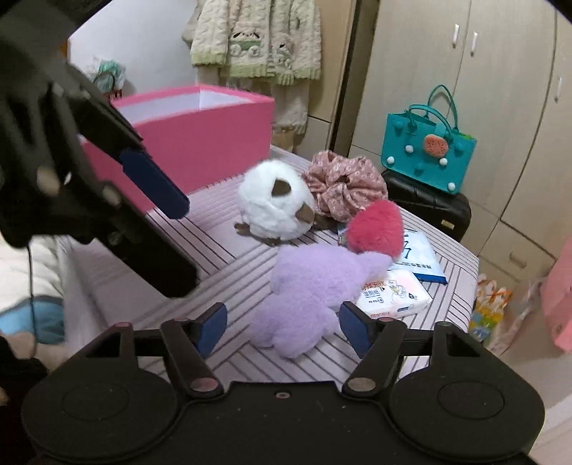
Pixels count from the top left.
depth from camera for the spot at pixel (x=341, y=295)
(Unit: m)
Estimated at 0.180 m.
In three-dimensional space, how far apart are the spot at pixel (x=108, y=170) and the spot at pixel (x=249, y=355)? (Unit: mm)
Somewhere around 218 mm.
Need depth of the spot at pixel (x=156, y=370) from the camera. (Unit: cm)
15.5 cm or so.
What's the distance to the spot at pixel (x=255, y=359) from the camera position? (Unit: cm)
Somewhere near 17.4 cm.
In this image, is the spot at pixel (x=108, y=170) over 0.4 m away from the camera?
No.
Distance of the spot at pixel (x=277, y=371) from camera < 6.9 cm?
No.
